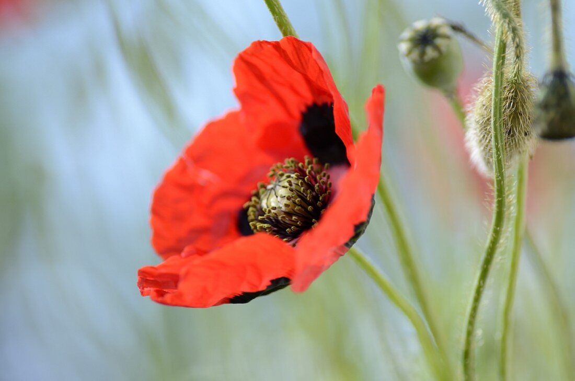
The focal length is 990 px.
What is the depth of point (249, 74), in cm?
22.3
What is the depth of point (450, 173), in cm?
30.9
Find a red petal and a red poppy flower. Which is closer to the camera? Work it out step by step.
Red petal: pixel (345, 202), depth ≈ 17.6 cm
Red poppy flower: pixel (260, 195), depth ≈ 24.6 cm
Comparison: 17.6 < 24.6
Answer: red petal
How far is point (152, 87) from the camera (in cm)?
28.9
